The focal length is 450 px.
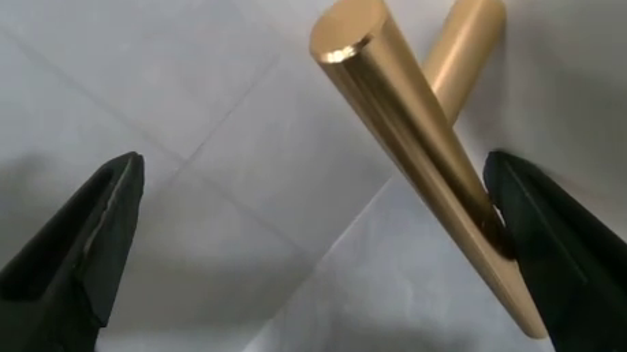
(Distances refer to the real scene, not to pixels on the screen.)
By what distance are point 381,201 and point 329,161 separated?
15.2cm

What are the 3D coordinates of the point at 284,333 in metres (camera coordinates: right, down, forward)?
(-0.054, 0.294, 0.820)

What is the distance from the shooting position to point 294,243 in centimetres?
76.0

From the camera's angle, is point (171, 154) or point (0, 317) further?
point (171, 154)

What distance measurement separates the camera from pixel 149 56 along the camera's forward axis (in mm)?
498

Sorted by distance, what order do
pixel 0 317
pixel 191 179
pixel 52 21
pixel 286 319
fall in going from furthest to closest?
pixel 286 319
pixel 191 179
pixel 52 21
pixel 0 317

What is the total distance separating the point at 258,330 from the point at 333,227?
0.833ft

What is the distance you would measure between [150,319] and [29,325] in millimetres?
709

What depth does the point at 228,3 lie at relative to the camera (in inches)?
19.96

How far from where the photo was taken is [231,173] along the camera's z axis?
633 mm

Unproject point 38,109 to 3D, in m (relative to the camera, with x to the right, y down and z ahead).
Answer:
(-0.306, -0.074, 0.472)

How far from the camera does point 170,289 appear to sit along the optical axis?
2.260 ft

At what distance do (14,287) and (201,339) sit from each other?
2.524 feet

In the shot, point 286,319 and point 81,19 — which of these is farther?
point 286,319

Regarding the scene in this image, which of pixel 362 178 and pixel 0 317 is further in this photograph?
pixel 362 178

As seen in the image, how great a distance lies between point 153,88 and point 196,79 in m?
0.052

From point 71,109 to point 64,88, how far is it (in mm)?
27

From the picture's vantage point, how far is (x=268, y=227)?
0.716m

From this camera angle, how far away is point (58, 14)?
0.435 metres

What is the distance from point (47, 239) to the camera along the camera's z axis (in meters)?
0.081

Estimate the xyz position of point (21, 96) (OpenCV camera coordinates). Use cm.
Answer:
(-31.7, -8.7, 45.8)

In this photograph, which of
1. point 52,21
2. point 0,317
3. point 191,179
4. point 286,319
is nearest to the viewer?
point 0,317

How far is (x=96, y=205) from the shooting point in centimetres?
9.2
